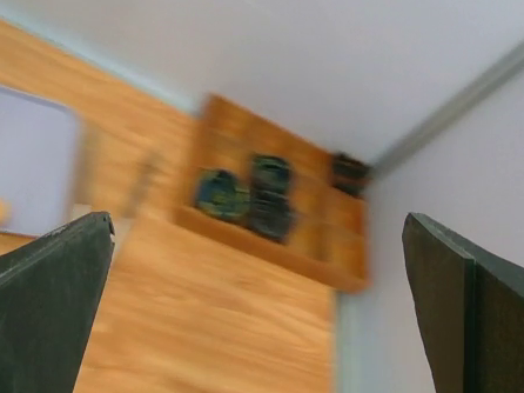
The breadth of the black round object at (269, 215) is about 7.4 centimeters.
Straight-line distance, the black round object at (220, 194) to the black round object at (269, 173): 10.9 centimeters.
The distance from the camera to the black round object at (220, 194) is 75.9 centimeters.
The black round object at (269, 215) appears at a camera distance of 78.4 centimeters.
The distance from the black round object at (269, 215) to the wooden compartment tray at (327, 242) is 12.8 centimeters.
